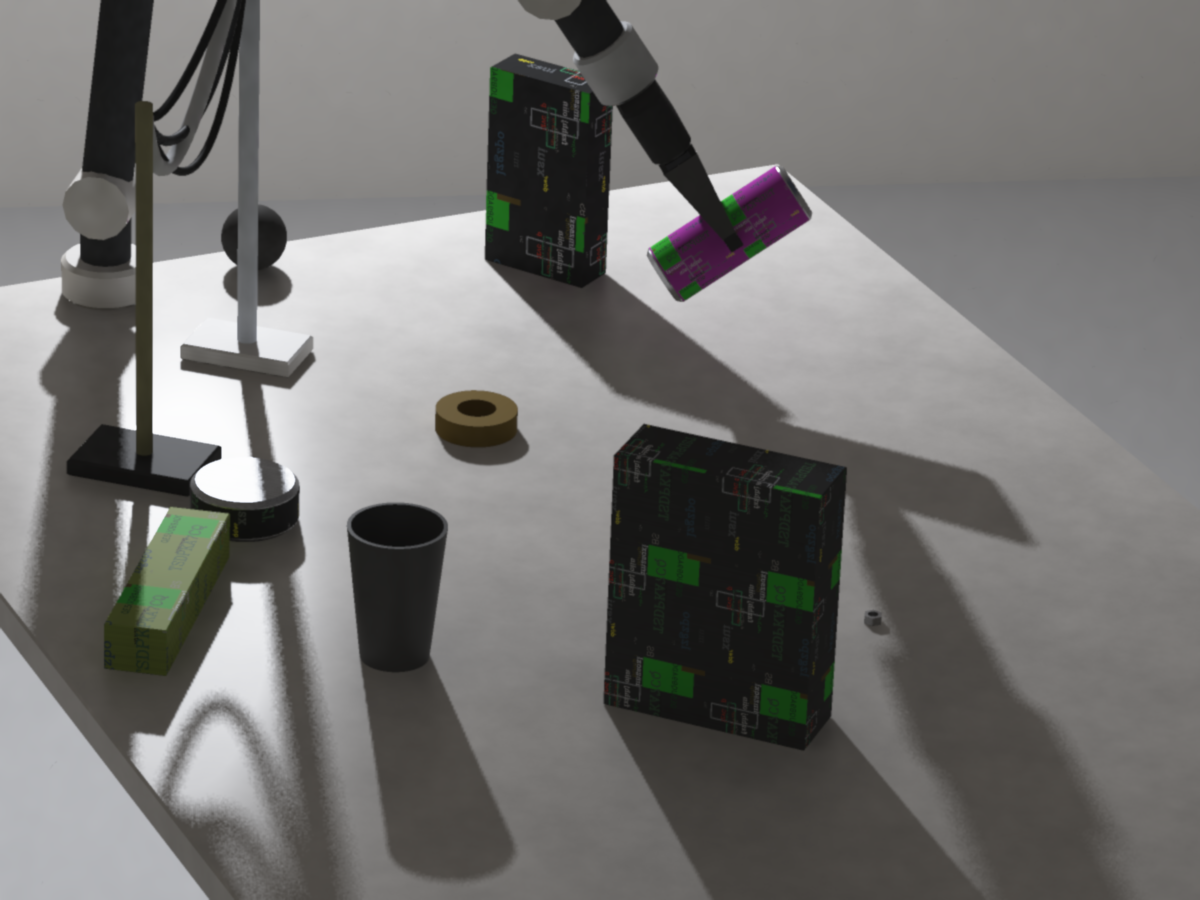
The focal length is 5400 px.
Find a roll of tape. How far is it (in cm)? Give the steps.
Position in the image: (476, 418)
Edge pixels: (435, 419), (517, 419)
Size in pixels = 517 - 435 = 82 px
Actual size ≈ 6.6 cm
Distance from the camera = focal length * actual size / size in pixels = 5400 * 6.6 / 82 = 434.6 cm
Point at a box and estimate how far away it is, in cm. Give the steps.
Position in the image: (547, 172)
Edge pixels: (543, 276), (552, 64)
Size in pixels = sqrt((552 - 543)^2 + (276 - 64)^2) = 212 px
Actual size ≈ 18.6 cm
Distance from the camera = focal length * actual size / size in pixels = 5400 * 18.6 / 212 = 473.8 cm
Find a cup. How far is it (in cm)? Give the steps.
Position in the image: (396, 582)
Edge pixels: (397, 502), (397, 671)
Size in pixels = 671 - 502 = 169 px
Actual size ≈ 12.6 cm
Distance from the camera = focal length * actual size / size in pixels = 5400 * 12.6 / 169 = 402.6 cm
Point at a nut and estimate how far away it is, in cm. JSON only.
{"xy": [872, 617], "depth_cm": 409.7}
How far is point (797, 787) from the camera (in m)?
3.875
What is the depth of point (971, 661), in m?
4.054
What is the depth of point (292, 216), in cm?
703.4
